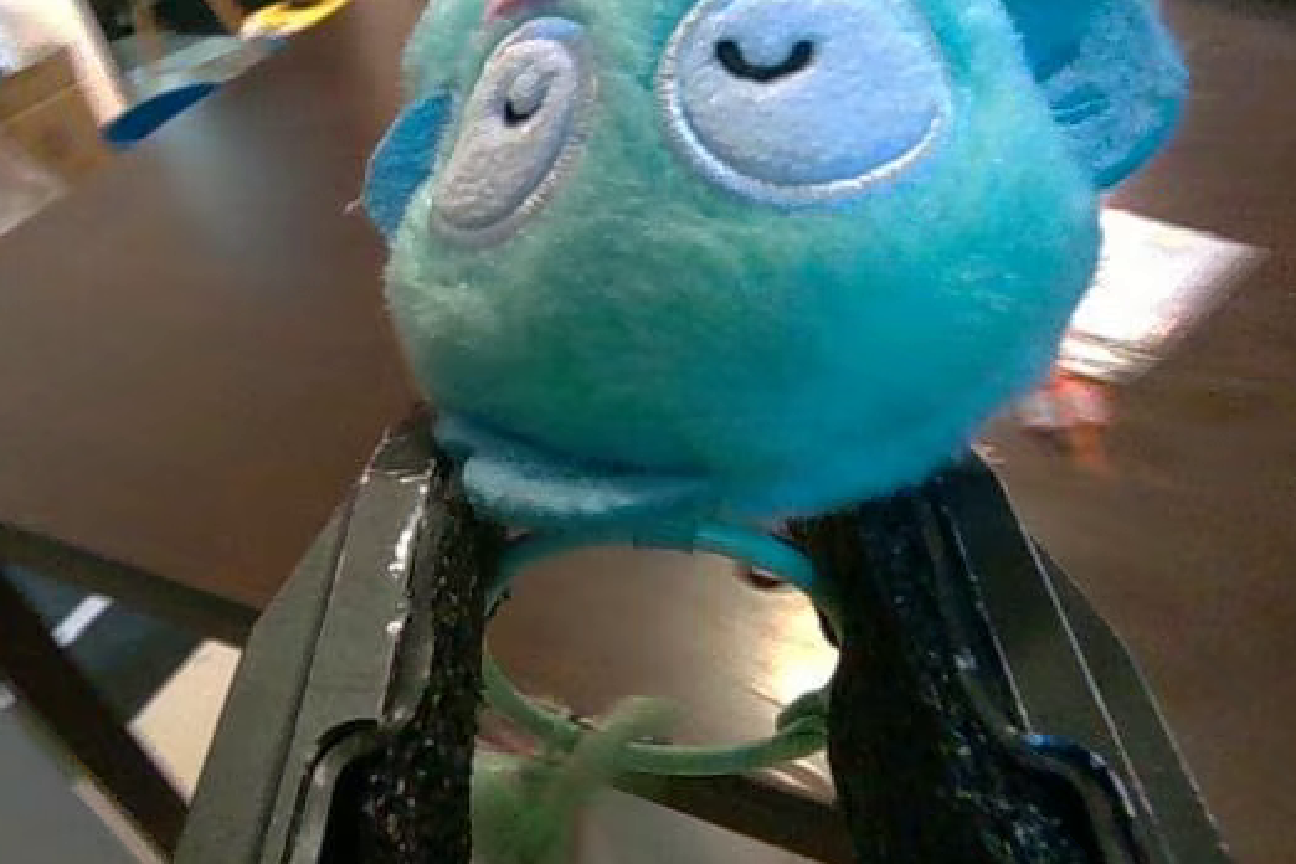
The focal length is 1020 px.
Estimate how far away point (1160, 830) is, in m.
0.06
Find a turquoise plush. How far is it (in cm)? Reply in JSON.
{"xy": [736, 180], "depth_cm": 7.3}
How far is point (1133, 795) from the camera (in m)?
0.06
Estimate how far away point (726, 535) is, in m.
0.08
